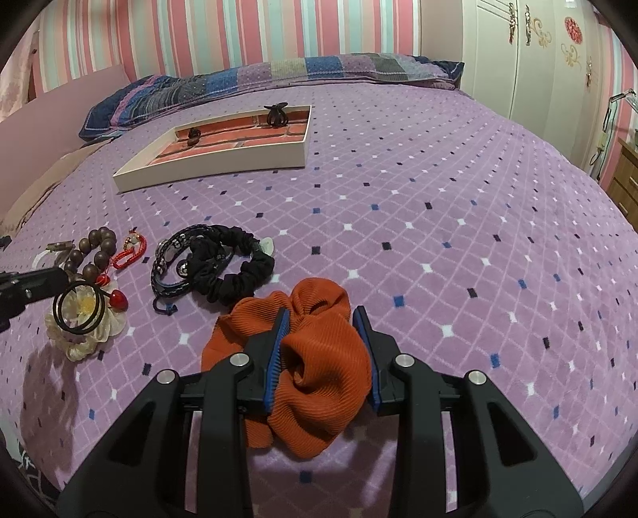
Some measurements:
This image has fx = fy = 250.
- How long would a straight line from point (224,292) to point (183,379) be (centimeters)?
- About 7.6 cm
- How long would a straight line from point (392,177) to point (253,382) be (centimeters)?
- About 25.2 cm
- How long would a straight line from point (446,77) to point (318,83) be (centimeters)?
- About 67.3 cm
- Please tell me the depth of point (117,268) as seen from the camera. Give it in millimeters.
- About 176 mm
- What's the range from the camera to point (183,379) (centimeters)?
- About 6.6 cm
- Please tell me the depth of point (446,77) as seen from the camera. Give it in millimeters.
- About 898 mm
